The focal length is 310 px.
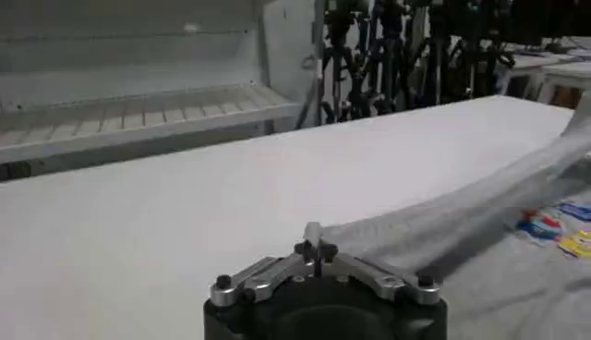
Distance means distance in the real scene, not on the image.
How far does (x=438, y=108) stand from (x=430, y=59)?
79.7 centimetres

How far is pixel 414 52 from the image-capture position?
1486 mm

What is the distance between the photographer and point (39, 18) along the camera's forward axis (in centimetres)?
94.0

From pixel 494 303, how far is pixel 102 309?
13.06 inches

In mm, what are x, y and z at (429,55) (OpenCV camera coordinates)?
(623, -551, 1415)

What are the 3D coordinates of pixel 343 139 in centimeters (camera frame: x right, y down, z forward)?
(8.9, -6.5, 58.2)

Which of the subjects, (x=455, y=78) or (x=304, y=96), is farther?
(x=455, y=78)

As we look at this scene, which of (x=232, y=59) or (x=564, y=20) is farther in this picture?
(x=564, y=20)

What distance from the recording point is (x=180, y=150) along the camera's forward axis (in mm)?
1259

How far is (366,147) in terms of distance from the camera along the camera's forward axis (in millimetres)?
554

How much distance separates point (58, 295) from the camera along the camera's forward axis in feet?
0.890

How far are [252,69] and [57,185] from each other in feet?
3.162

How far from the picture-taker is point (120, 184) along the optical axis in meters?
0.448

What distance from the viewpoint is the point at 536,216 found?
0.360m

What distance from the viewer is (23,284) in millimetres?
283

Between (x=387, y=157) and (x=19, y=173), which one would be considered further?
(x=19, y=173)

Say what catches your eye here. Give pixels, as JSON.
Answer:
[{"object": "cloth", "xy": [434, 226]}]

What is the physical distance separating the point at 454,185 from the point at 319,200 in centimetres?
19.6
